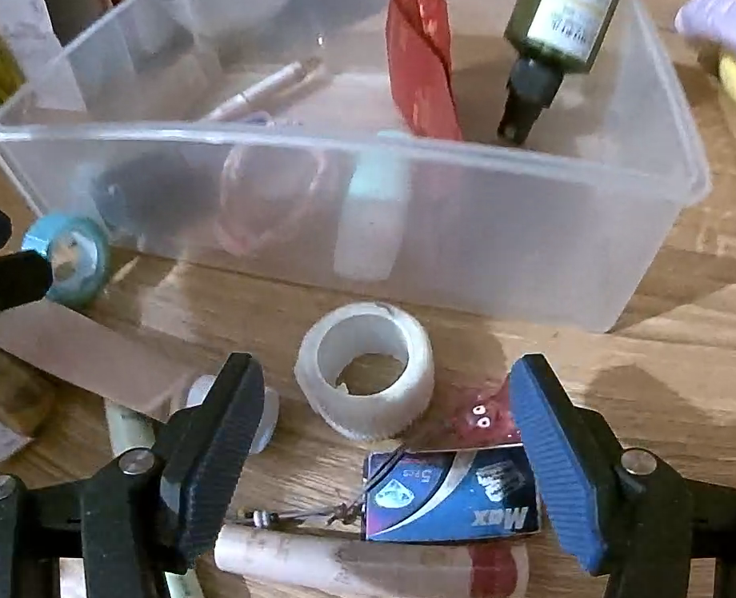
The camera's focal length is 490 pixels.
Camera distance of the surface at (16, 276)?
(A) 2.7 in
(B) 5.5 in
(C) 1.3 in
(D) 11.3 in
B

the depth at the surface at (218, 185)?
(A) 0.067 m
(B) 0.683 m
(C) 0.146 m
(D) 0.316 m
C

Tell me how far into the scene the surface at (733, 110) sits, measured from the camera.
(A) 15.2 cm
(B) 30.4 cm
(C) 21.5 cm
C

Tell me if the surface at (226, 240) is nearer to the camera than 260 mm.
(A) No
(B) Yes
B

